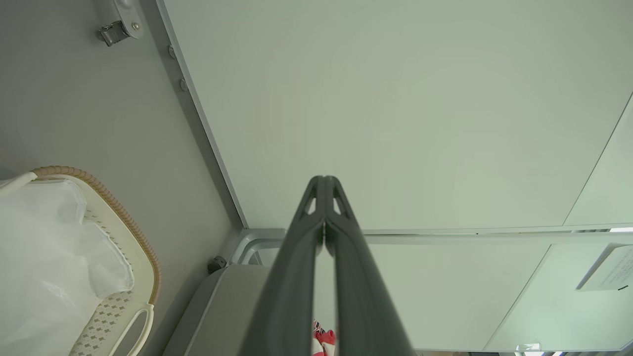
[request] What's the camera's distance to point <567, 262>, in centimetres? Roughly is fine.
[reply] Roughly 80 cm from the viewpoint.
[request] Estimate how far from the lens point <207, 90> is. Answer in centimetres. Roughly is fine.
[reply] It's roughly 66 cm from the lens.
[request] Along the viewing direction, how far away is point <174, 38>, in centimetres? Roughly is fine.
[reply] About 60 cm.
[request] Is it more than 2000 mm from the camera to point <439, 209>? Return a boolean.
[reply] False
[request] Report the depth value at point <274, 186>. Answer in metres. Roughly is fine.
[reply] It's about 0.82 m away.
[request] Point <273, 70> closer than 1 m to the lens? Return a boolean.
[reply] True
